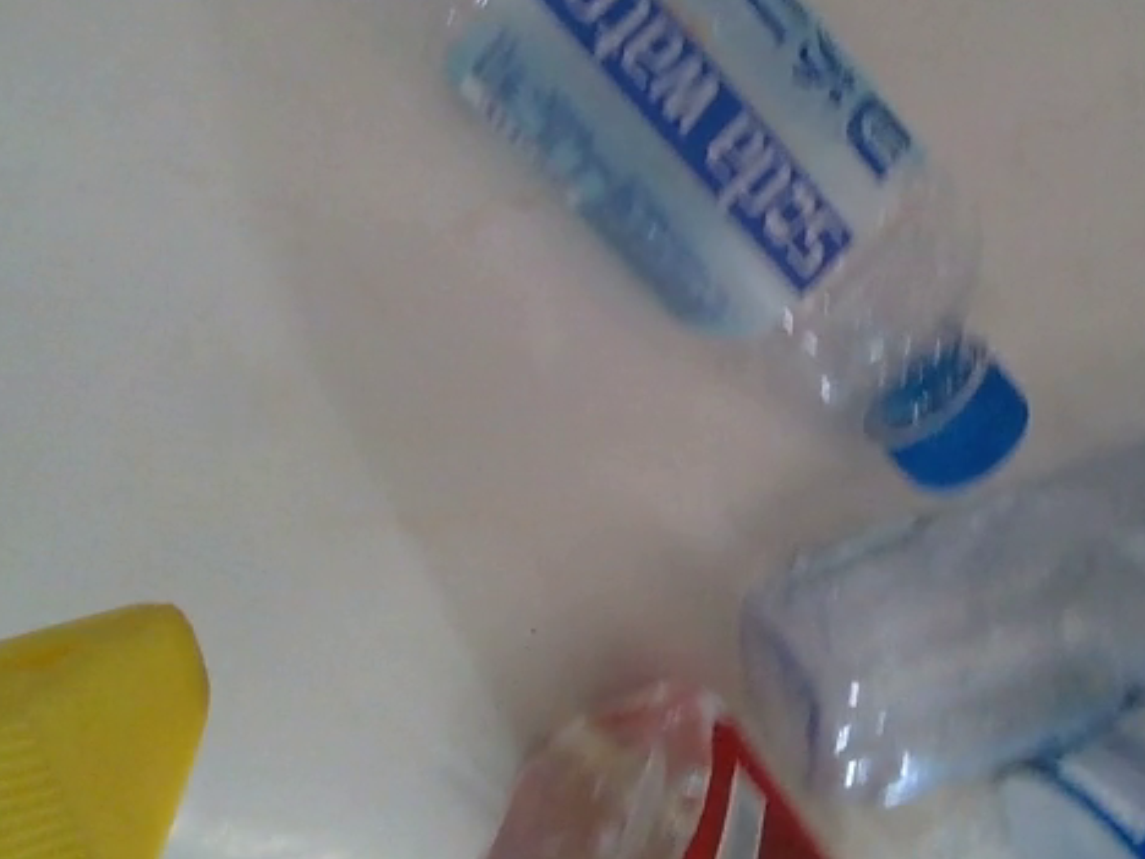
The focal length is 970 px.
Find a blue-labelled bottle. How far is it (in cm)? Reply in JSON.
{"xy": [627, 37], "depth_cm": 16.4}
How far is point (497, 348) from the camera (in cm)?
21.5
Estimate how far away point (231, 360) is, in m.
0.199
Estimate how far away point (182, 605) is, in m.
0.197
